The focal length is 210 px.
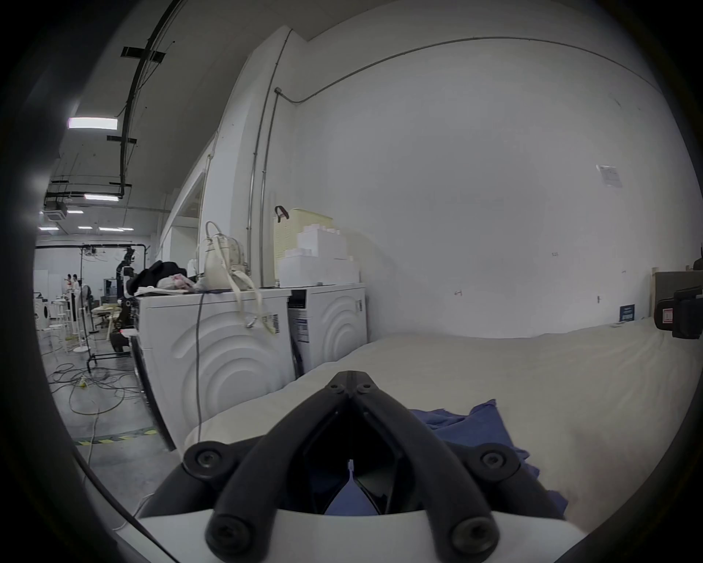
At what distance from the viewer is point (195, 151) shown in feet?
8.54

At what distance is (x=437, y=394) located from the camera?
0.51 meters

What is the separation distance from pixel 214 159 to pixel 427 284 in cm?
260.0

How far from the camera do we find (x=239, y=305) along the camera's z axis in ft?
2.01

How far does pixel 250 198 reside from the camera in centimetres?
158.8

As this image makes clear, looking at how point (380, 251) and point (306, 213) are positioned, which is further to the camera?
point (380, 251)

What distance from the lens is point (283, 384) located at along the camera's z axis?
0.74 m

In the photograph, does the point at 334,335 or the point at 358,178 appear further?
the point at 358,178

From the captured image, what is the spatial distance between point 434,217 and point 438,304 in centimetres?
55.3

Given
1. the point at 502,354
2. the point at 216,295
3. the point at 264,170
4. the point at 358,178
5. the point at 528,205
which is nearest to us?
the point at 216,295

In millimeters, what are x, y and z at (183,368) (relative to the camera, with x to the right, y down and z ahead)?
(-466, 238, 418)

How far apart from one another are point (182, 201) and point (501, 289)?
4.39 meters

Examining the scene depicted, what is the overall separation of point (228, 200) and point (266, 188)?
0.39m

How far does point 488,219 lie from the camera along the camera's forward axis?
1045mm

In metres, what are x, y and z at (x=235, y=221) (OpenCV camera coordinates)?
(-0.948, -0.488, 1.472)

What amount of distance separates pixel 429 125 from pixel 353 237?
1.06 meters

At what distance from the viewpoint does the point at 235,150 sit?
1489 mm

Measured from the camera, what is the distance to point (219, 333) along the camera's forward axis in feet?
1.77

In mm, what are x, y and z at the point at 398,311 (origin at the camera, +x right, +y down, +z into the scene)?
(319, 199, 1381)

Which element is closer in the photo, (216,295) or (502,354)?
(216,295)

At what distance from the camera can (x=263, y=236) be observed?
1694mm

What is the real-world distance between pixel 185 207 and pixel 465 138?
405.9 centimetres

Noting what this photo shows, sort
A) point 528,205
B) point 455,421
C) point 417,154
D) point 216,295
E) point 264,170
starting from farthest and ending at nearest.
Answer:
point 264,170, point 417,154, point 528,205, point 216,295, point 455,421
